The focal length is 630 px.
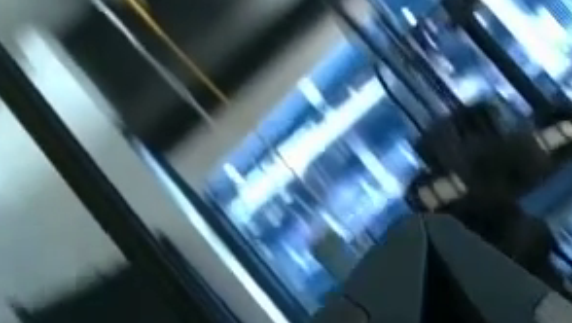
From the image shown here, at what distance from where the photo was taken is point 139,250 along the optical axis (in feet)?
2.718

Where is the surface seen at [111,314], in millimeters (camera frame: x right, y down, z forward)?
(-833, 742, 3249)

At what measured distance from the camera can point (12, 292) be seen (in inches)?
128.43

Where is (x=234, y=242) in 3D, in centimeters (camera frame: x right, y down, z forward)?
(-28.7, 47.1, 381.3)

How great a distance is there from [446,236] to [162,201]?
3.679 m

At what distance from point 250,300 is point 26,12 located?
1.957 m

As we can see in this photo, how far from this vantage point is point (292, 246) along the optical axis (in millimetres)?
3815

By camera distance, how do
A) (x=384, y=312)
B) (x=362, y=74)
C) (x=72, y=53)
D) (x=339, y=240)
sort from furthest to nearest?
(x=72, y=53)
(x=362, y=74)
(x=339, y=240)
(x=384, y=312)

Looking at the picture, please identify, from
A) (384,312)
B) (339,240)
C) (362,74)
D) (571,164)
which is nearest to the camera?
(384,312)

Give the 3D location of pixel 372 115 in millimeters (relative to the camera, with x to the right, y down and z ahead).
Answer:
(512, -267, 3645)

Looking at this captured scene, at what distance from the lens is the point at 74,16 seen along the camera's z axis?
3881mm

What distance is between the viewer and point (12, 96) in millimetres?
863

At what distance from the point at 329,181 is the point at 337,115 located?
0.393 metres

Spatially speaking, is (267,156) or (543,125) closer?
(543,125)

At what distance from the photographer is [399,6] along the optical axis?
355.4cm

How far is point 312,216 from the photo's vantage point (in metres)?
3.788

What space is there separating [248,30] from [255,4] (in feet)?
0.499

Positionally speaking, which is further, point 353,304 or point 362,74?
point 362,74

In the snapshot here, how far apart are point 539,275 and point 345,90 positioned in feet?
9.817

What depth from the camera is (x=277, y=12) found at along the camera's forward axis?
3.650 metres

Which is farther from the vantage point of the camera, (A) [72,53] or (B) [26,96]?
(A) [72,53]

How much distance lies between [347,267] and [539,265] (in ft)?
3.140

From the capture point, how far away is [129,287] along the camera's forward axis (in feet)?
10.954
